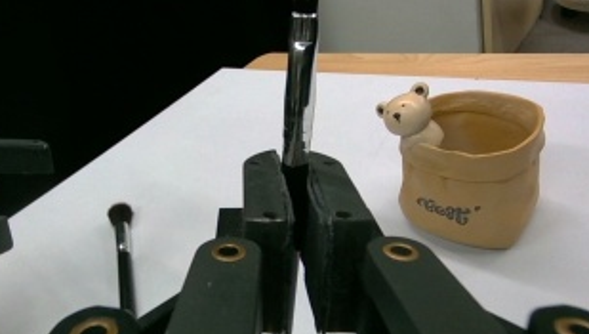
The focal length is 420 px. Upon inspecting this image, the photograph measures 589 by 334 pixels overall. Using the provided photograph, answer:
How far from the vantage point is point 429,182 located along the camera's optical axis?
0.260 meters

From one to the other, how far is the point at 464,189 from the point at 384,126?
0.177m

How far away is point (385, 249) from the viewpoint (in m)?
0.075

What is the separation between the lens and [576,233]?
0.268m

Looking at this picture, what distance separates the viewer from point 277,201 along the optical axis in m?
0.087

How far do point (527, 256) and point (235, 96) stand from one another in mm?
417

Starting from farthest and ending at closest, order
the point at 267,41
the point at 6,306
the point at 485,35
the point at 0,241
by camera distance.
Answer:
1. the point at 267,41
2. the point at 485,35
3. the point at 6,306
4. the point at 0,241

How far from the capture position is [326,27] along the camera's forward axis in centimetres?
174.8

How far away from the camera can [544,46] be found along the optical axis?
1640 millimetres

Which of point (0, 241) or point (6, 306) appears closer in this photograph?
point (0, 241)

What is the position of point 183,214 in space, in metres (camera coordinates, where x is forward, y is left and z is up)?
(0.393, 0.107, -0.046)

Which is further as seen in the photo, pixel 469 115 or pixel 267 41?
pixel 267 41

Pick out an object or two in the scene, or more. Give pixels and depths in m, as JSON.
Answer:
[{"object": "upright makeup brush", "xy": [302, 75], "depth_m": 0.089}]

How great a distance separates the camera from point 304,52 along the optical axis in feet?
0.287

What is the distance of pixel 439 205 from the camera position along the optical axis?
0.265 m

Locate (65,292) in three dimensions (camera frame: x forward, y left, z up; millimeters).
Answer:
(346, 201, -111)

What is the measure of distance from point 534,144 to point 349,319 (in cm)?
19.2

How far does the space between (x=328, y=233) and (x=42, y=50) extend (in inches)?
47.71
